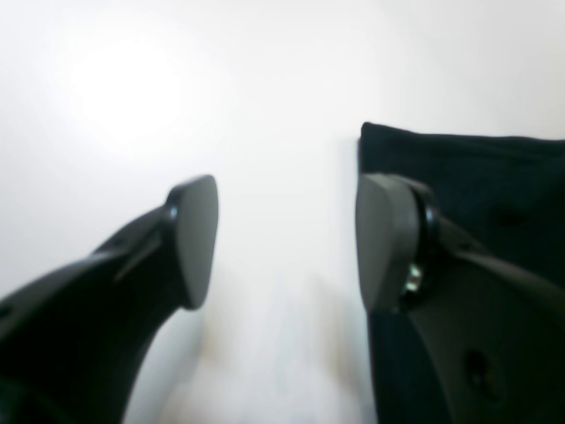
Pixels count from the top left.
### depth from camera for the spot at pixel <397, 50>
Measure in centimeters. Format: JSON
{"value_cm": 22.7}

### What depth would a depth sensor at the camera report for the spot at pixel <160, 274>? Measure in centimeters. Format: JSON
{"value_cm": 8.3}

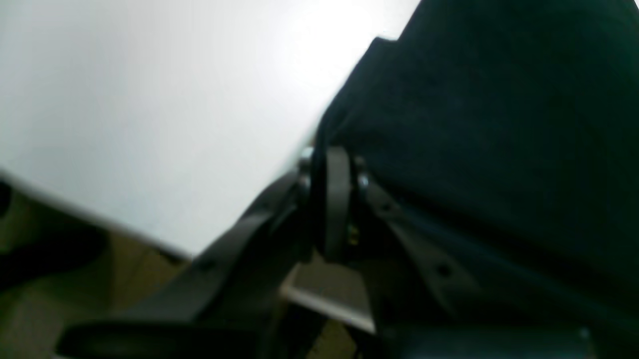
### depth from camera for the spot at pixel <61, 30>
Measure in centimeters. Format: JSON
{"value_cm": 14.0}

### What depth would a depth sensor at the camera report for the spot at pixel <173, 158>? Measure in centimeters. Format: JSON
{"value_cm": 15.1}

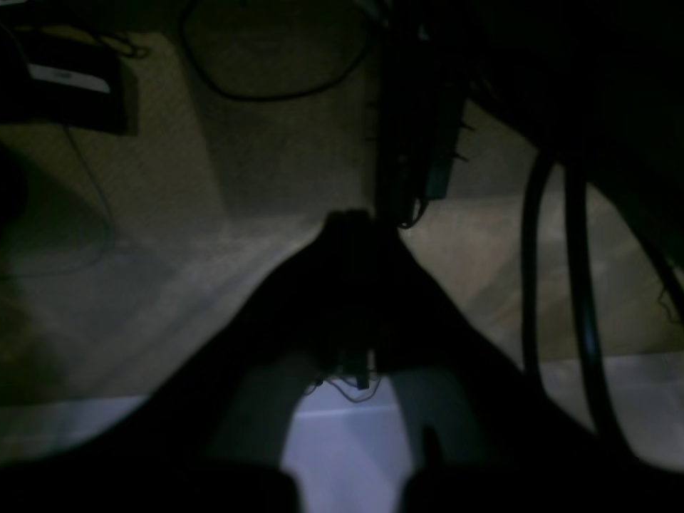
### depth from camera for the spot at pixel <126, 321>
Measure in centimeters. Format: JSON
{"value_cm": 90.5}

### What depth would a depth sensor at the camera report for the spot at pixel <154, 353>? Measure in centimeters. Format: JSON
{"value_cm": 99.9}

